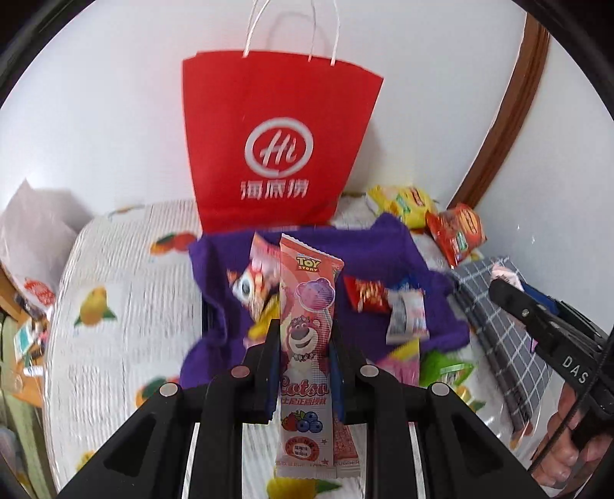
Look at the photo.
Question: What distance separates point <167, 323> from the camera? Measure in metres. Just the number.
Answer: 0.257

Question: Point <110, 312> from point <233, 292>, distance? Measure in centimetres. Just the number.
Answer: 19.1

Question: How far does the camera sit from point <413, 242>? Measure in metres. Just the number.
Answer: 0.373

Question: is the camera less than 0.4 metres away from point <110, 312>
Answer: Yes

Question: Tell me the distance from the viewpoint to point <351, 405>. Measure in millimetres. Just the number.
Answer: 64

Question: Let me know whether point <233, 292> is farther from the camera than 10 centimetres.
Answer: Yes

